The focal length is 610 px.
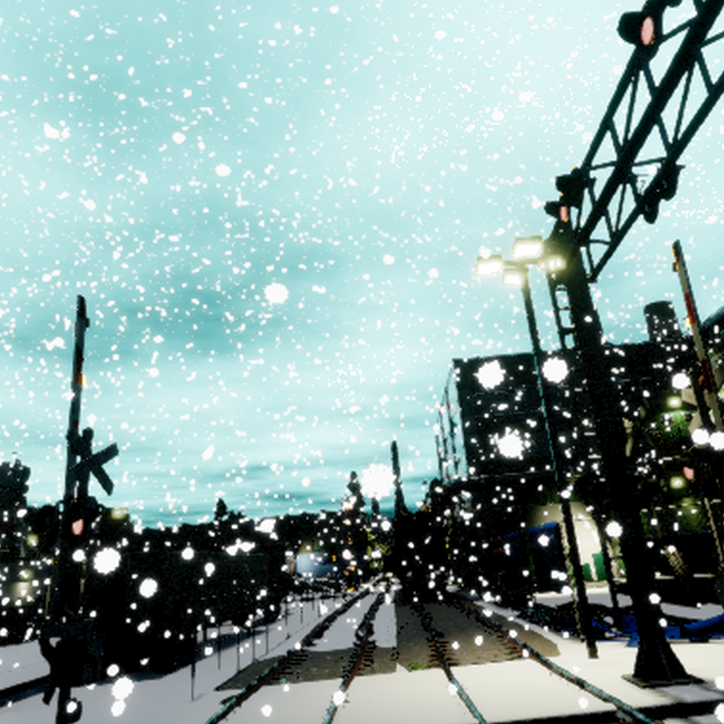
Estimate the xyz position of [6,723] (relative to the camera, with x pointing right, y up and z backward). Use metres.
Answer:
(-7.29, -7.43, -13.68)

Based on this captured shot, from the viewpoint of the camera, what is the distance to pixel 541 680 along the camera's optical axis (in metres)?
11.9

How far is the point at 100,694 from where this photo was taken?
19.3 metres

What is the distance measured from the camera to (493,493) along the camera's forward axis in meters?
39.2

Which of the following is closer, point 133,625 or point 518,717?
point 518,717

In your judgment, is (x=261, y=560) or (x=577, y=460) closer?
(x=261, y=560)

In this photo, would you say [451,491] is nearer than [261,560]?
No

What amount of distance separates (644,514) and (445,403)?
2238 centimetres

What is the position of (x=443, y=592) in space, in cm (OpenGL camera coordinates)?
(498, -1348, -3680)

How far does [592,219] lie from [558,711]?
26.1 feet

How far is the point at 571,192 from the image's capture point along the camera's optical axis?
10.3 m

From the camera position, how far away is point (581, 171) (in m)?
10.8

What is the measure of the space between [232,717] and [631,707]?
7003 mm

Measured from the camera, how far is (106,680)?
2210 cm

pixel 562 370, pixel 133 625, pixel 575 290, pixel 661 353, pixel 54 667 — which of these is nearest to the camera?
pixel 562 370

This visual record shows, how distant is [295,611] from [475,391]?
74.3ft

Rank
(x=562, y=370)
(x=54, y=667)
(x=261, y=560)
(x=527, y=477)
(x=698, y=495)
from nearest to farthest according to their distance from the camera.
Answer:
(x=562, y=370)
(x=54, y=667)
(x=698, y=495)
(x=261, y=560)
(x=527, y=477)

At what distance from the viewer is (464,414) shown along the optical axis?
4060 cm

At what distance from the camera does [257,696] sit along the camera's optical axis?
44.4ft

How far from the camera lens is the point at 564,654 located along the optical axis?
15.5m

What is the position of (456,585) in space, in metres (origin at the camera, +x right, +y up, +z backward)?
(9.13, -20.61, -58.10)

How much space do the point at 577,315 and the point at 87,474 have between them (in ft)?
32.7

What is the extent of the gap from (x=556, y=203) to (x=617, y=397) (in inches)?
1312
